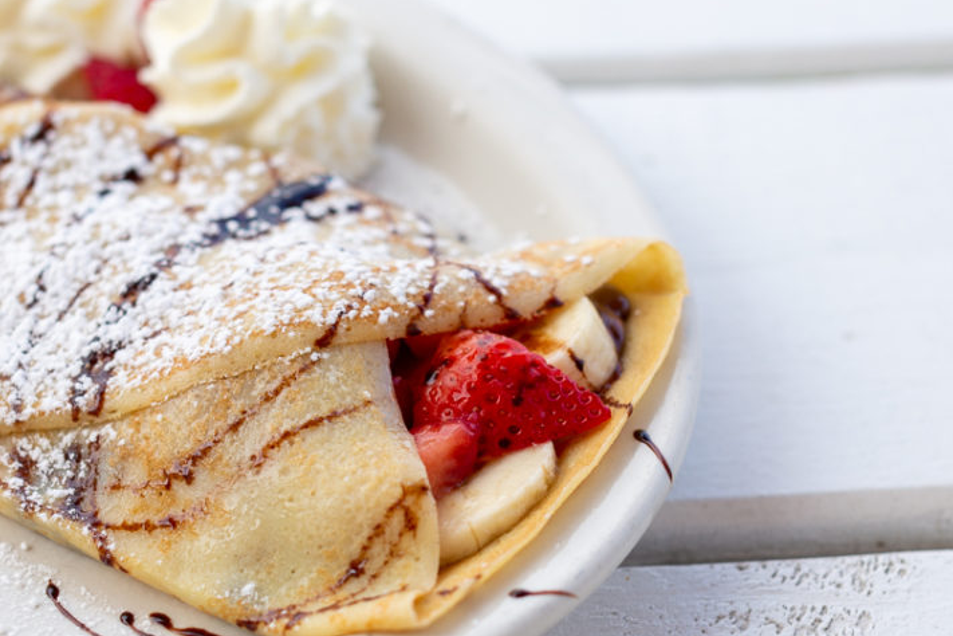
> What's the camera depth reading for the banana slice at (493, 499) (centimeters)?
26.7 cm
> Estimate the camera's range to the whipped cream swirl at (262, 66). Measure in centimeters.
35.2 cm
